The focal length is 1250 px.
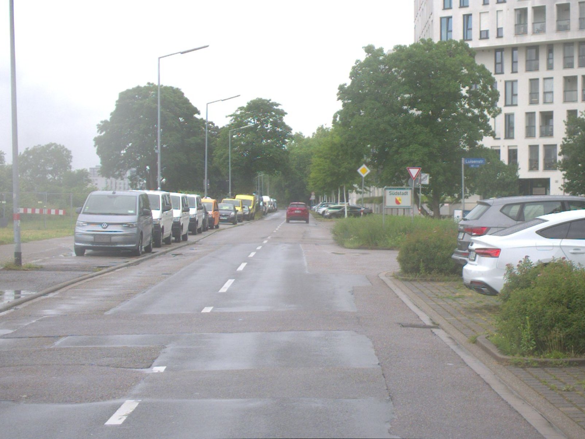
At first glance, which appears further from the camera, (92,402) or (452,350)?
(452,350)

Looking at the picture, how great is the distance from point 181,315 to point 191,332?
7.46 ft

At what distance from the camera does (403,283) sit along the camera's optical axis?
23509 millimetres

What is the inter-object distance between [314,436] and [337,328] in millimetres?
6494

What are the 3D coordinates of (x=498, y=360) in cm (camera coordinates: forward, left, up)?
(1234, -203, -138)

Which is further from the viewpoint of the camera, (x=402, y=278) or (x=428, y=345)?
(x=402, y=278)

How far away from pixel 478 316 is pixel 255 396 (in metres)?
7.17

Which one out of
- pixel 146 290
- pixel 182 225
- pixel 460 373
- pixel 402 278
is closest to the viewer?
pixel 460 373

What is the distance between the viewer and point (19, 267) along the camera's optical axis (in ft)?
87.5

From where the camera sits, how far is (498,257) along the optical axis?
17137 mm

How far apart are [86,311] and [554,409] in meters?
9.12

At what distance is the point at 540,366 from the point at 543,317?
0.74 meters

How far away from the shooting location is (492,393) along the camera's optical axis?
34.0 ft

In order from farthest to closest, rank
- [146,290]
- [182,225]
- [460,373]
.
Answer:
1. [182,225]
2. [146,290]
3. [460,373]

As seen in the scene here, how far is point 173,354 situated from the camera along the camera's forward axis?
1255 cm

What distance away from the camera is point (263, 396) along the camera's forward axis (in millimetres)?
9977

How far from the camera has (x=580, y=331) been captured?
11996mm

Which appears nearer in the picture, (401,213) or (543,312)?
(543,312)

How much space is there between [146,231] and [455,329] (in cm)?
2148

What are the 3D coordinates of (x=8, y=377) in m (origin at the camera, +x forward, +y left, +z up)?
(10.87, 2.46, -1.36)

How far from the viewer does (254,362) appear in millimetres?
12053

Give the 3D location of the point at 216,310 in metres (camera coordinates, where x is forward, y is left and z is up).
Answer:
(16.91, 1.03, -1.22)

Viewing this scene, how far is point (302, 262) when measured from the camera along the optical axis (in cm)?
2876
